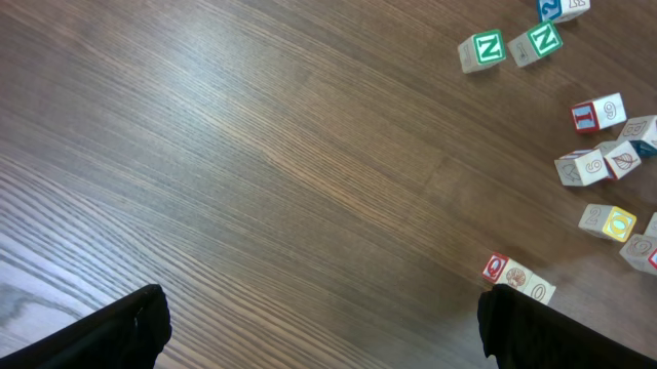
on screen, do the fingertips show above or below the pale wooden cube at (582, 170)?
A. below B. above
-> A
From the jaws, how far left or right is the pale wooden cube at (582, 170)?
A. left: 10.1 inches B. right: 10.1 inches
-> B
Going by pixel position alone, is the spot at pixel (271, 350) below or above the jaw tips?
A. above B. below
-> B
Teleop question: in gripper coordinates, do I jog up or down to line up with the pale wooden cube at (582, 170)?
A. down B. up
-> A
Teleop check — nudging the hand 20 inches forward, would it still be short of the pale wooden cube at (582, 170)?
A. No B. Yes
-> A
